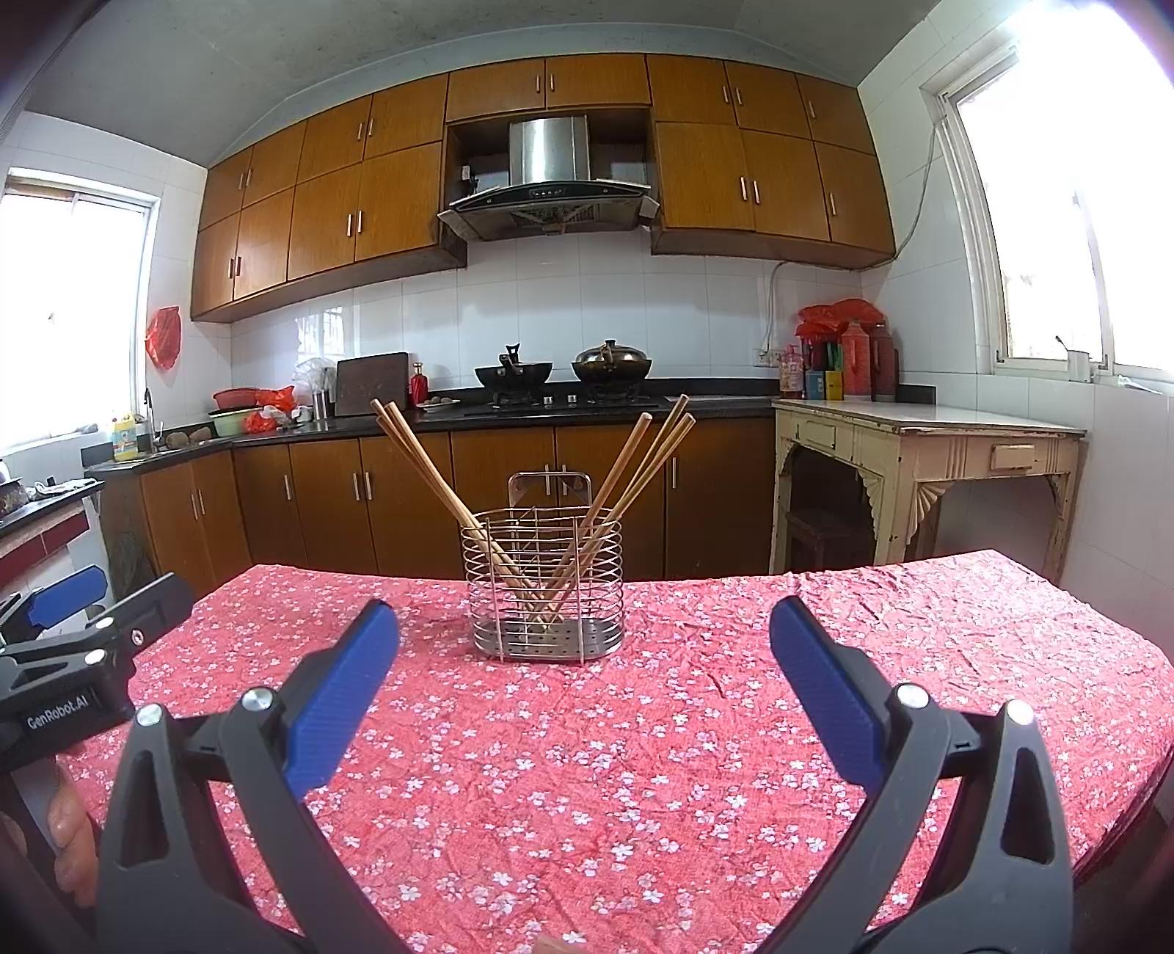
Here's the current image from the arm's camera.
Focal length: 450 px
**Question:** How long is the pot @ (613, 362) in actual size? [mm] Return JSON.
**Answer:** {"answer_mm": 300}

**Question:** hey which is further back, the basket or the pink flowered cloth
Return JSON.
**Answer:** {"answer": "basket"}

